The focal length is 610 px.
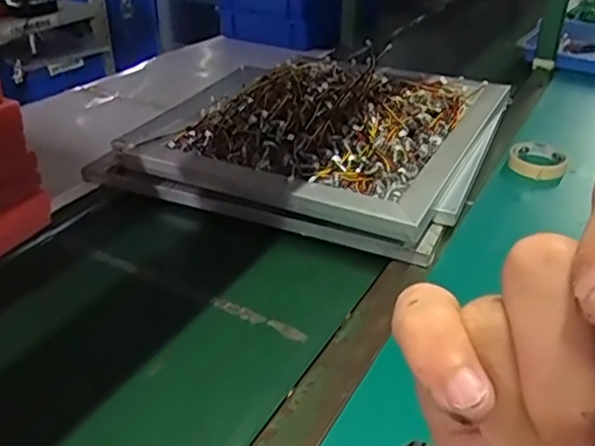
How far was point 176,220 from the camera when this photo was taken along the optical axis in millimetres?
838

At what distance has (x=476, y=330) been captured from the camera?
0.432 ft

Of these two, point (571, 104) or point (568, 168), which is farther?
point (571, 104)

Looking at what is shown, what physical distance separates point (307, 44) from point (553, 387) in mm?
1495

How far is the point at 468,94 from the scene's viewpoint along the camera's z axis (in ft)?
3.413

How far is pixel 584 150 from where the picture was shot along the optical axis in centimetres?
136.2

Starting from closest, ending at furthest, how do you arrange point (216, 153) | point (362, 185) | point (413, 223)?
point (413, 223) → point (362, 185) → point (216, 153)

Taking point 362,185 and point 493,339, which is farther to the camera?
point 362,185

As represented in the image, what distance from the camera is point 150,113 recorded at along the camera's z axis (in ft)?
4.357

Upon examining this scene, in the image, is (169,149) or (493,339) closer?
(493,339)

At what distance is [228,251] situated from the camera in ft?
2.685

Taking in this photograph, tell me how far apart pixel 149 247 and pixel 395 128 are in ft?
1.240

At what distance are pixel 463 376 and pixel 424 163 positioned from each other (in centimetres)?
71.2

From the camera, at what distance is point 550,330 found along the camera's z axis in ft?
0.393

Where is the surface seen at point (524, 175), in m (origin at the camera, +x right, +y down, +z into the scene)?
(0.340, -0.071, 0.909)

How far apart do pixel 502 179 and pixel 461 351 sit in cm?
84.8

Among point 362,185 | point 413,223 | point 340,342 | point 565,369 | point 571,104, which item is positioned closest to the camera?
point 565,369

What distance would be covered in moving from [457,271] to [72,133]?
2.932 ft

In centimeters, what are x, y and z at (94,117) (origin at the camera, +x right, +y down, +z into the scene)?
(-44.2, -23.0, 132.5)

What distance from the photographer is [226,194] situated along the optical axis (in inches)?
30.65

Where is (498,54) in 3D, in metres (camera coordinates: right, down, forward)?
(0.451, -0.377, 1.360)

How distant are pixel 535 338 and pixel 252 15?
1525 mm

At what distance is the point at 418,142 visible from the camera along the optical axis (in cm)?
85.4
